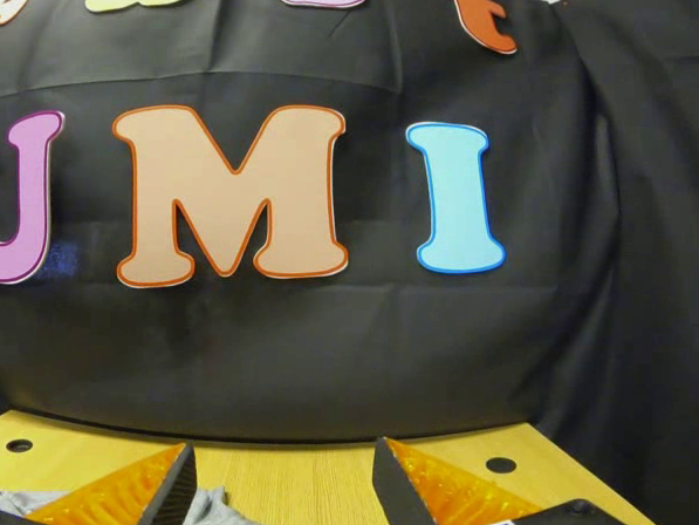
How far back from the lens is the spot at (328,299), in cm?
59.1 centimetres
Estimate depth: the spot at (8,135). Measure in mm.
390 millimetres
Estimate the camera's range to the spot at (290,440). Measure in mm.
649 millimetres
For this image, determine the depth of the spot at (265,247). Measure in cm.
55.5 centimetres
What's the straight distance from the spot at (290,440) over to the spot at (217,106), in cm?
68.8 centimetres
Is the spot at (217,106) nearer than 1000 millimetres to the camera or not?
Yep
